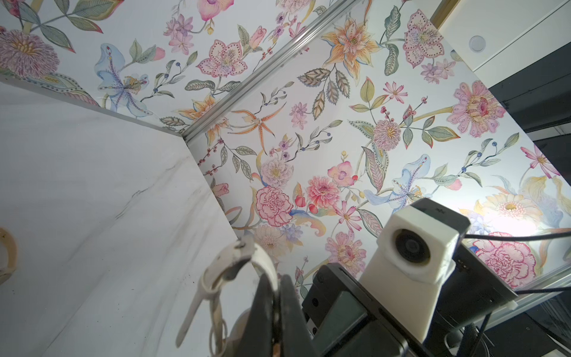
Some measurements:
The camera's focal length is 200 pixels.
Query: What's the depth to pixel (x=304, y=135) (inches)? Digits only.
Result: 29.3
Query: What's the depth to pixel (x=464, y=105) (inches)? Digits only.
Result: 25.2
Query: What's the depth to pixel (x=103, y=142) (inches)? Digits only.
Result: 17.2
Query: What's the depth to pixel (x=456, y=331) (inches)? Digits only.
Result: 6.3
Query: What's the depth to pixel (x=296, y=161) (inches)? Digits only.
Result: 29.4
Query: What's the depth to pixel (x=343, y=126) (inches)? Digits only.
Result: 28.3
